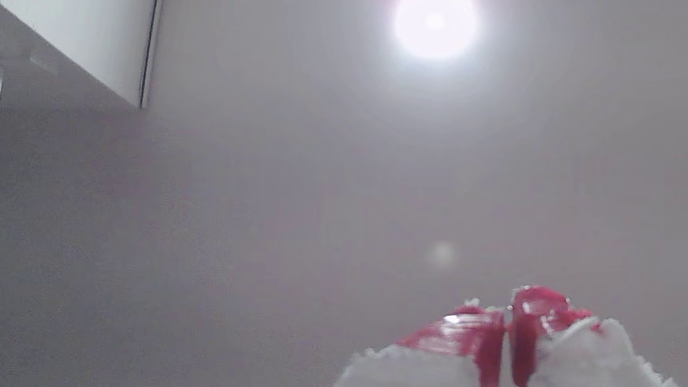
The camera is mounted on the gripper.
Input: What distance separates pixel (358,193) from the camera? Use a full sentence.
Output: Relative to the camera, pixel (358,193) sits at a depth of 1.65 metres.
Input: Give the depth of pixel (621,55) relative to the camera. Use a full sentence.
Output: The range from the camera to pixel (621,55) is 1.59 metres.
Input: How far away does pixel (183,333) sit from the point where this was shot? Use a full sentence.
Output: Looking through the camera, pixel (183,333) is about 1.67 metres away.
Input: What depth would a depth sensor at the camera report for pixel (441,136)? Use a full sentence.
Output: From where the picture was taken, pixel (441,136) is about 1.63 metres away.
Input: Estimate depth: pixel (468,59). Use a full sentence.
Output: The camera sees pixel (468,59) at a depth of 1.65 metres.
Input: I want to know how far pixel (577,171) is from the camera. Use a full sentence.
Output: Pixel (577,171) lies at roughly 1.57 metres from the camera.
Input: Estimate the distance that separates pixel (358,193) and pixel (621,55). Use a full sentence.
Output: Between pixel (358,193) and pixel (621,55), the distance is 0.60 metres.
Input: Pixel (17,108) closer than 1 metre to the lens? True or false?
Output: false
